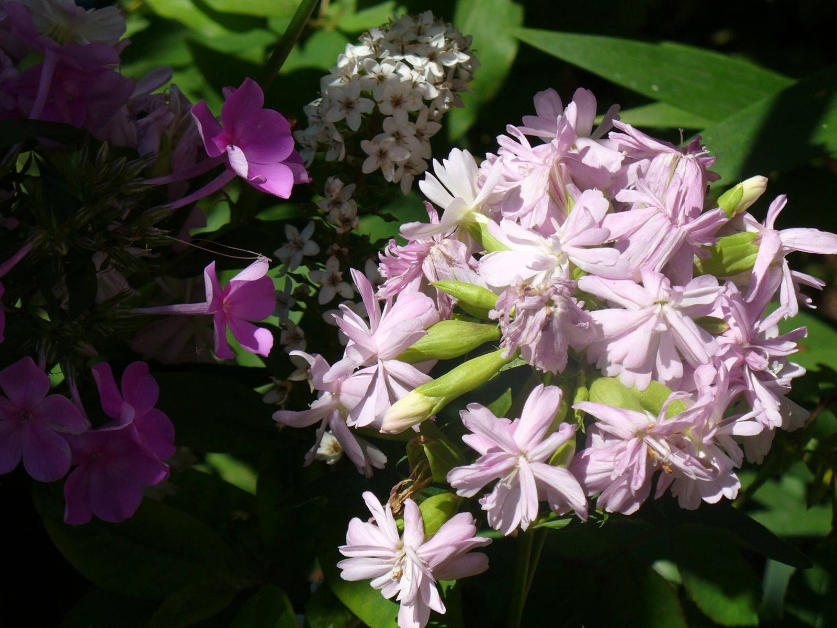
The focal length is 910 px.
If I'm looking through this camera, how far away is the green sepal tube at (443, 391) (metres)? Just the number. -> 0.147
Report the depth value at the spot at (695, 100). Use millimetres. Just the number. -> 289
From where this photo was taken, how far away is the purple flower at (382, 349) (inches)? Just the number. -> 5.9
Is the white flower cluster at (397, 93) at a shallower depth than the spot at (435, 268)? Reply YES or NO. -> NO
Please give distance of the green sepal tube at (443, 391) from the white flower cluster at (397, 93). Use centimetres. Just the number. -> 7.6
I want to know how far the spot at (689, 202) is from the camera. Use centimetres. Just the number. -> 15.0
